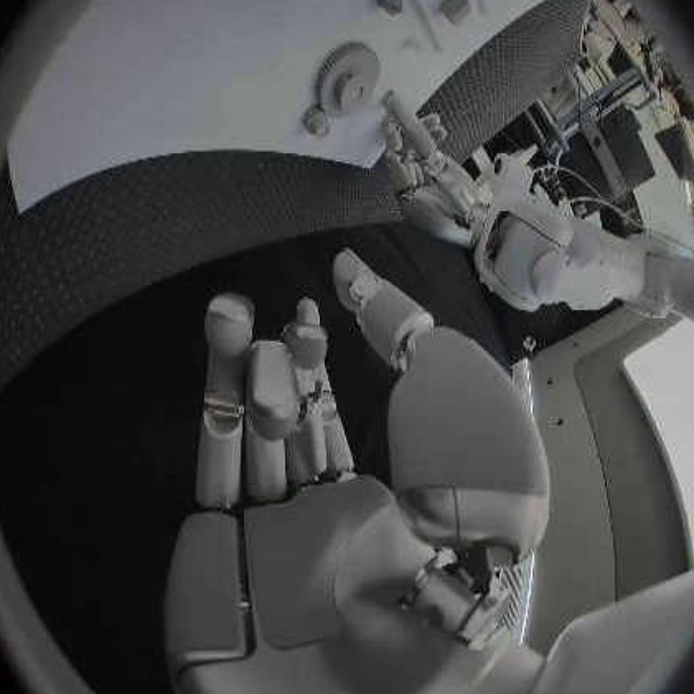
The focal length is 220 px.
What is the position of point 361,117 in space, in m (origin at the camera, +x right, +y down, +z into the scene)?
(0.014, -0.205, 0.198)

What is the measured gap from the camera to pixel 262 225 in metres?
0.266

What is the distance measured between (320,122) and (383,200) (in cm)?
33.1

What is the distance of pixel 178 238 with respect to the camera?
0.175 metres

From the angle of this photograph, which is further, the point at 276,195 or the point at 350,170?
the point at 350,170

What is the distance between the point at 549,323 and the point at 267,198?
3075mm

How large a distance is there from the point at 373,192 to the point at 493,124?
0.362m

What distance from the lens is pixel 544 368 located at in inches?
81.71

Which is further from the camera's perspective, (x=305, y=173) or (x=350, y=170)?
(x=350, y=170)

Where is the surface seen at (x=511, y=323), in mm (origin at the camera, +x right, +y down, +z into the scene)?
(2009, -233, 2255)

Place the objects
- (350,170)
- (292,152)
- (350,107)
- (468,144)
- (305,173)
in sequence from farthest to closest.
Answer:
(468,144), (350,170), (305,173), (292,152), (350,107)

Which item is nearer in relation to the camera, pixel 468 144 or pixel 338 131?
pixel 338 131

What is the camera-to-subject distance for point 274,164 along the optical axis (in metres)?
0.191

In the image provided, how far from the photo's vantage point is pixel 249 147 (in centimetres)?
15.3

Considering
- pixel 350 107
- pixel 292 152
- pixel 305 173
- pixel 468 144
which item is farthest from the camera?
pixel 468 144

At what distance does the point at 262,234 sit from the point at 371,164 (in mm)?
186

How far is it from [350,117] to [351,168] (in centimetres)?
9.4

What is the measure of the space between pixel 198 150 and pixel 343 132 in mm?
156

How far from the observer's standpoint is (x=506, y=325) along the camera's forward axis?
227.1 centimetres

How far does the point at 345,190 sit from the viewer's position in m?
0.327

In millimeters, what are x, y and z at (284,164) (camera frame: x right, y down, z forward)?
(-67, -154, 200)

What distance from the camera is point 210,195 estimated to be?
0.545ft

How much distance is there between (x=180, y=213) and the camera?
0.155m
